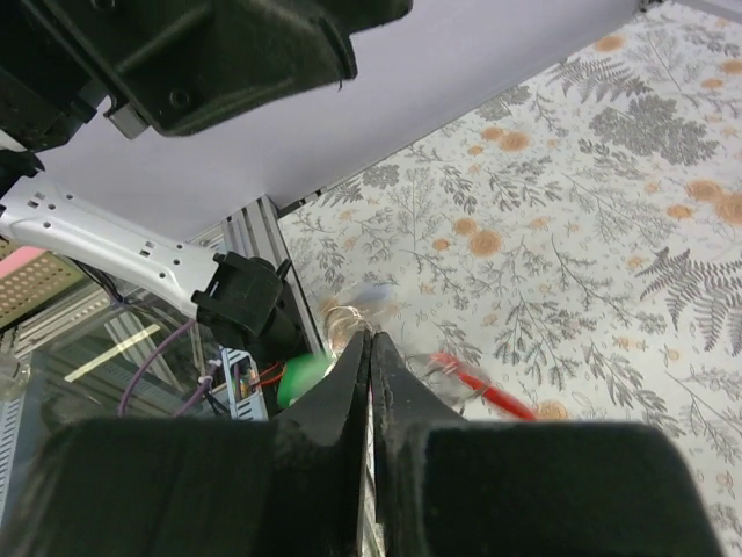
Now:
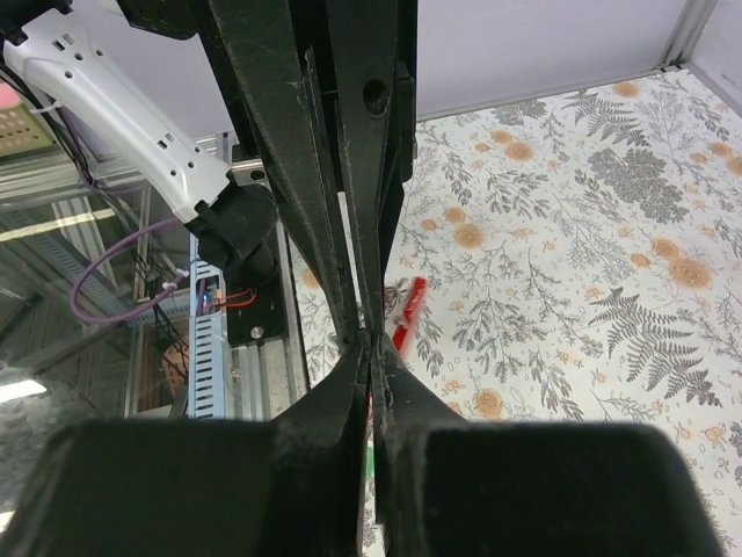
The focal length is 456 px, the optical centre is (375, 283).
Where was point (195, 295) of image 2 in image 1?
[231, 381]
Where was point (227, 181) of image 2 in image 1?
[217, 265]
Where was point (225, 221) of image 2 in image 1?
[226, 302]
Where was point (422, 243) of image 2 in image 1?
[438, 264]
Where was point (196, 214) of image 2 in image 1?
[195, 305]
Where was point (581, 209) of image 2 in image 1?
[596, 179]
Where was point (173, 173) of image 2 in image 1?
[162, 275]
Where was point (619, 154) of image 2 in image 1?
[621, 110]
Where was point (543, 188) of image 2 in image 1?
[549, 170]
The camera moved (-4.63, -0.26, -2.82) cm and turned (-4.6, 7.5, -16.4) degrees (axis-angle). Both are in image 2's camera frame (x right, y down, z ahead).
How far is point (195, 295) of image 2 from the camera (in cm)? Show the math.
Same point in image 1: (231, 381)
Lens distortion: small
Corrected for the turn = (231, 381) rotated by (4.6, -7.5, 16.4) degrees = (147, 293)
Disparity in x = 147 − 195 = -48 px
Pixels from centre = 147 − 375 = -228 px
Depth = (focal length × move right − pixels from centre × move ahead) ÷ disparity = (456 × (-4.63) − (-228) × (-2.82)) ÷ (-48) = (-2111.28 − 642.96) ÷ (-48) = -2754.24 ÷ (-48) = 57.4 cm
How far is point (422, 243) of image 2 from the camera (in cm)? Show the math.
Same point in image 1: (438, 264)
Lens distortion: small
Corrected for the turn = (438, 264) rotated by (4.6, -7.5, 16.4) degrees = (387, 238)
Disparity in x = 387 − 422 = -35 px
Pixels from centre = 387 − 375 = 12 px
Depth = (focal length × move right − pixels from centre × move ahead) ÷ disparity = (456 × (-4.63) − 12 × (-2.82)) ÷ (-35) = (-2111.28 − (-33.84)) ÷ (-35) = -2077.44 ÷ (-35) = 59.4 cm
